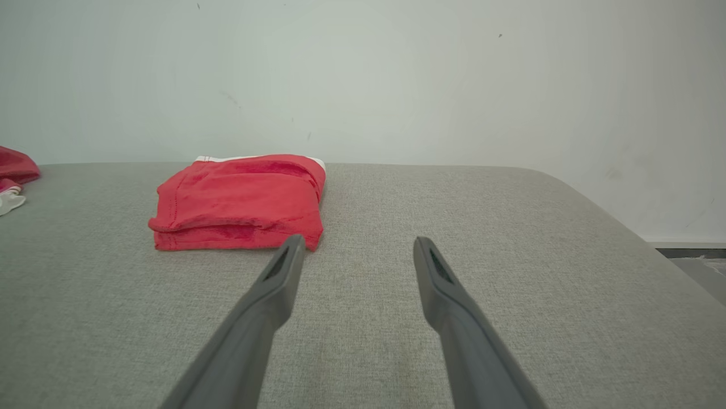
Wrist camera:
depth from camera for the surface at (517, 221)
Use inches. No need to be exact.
12 inches.
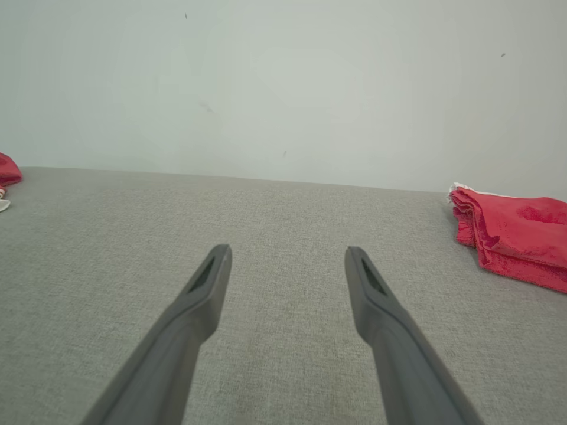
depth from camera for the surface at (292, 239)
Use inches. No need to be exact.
11 inches.
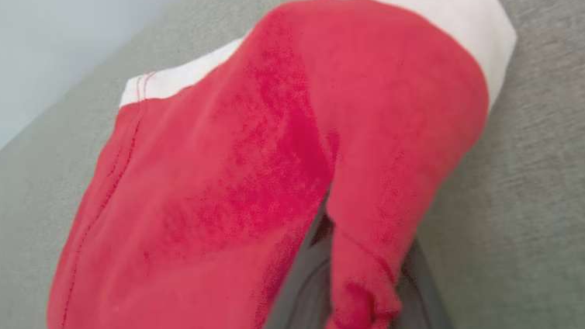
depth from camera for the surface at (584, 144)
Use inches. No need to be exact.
3 inches.
